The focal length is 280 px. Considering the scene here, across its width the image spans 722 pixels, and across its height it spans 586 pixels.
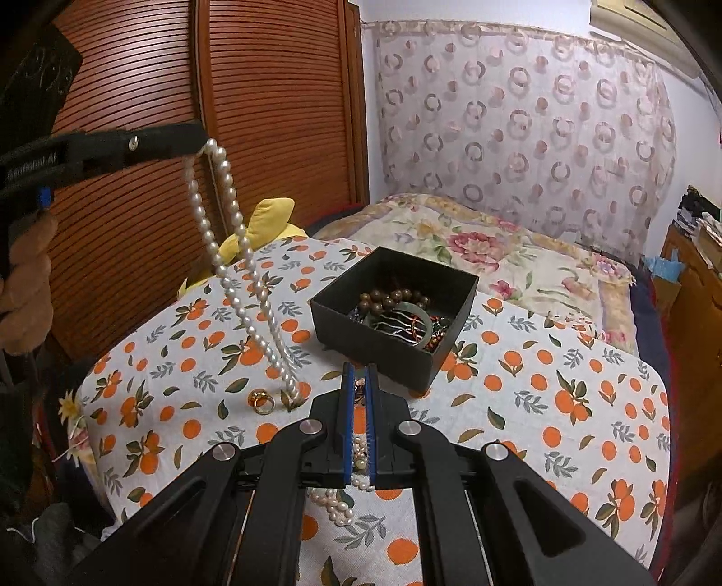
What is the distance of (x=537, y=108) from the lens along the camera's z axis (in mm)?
1208

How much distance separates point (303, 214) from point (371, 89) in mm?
1518

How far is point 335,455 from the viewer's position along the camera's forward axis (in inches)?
2.85

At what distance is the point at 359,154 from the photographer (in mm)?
1343

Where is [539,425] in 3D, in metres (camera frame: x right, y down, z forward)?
(0.163, 0.110, 0.196)

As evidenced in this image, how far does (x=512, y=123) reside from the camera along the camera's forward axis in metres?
1.378

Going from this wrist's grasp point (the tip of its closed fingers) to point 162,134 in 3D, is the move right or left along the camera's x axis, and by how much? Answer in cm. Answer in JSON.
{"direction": "left", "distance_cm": 9.6}

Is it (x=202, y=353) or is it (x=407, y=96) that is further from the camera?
(x=407, y=96)

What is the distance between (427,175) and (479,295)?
1.973 meters

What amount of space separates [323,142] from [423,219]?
56.7 centimetres

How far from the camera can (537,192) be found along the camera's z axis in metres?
1.553

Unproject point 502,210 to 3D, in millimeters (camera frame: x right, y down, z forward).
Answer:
(1063, -697, 1795)

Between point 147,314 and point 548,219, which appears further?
point 548,219

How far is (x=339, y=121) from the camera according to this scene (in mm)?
1074

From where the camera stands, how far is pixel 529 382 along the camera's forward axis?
0.234 meters

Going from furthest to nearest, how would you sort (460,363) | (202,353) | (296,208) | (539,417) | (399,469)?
1. (296,208)
2. (202,353)
3. (460,363)
4. (539,417)
5. (399,469)

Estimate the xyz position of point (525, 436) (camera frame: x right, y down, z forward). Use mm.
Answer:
(145, 115, 191)

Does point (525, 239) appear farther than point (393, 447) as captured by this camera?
Yes

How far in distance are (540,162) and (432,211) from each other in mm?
1032

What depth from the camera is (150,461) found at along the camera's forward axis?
176 millimetres

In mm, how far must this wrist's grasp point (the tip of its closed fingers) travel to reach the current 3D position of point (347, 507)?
115

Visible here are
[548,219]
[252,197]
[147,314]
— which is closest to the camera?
[147,314]

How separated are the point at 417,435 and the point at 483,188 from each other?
7.019ft

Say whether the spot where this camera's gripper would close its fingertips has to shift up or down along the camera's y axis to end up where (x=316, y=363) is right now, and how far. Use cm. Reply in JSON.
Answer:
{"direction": "down", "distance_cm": 2.3}

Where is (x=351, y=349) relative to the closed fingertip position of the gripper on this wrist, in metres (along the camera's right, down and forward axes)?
(-0.009, 0.007, 0.137)

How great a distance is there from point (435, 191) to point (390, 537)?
2245 mm

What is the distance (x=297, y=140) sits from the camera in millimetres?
937
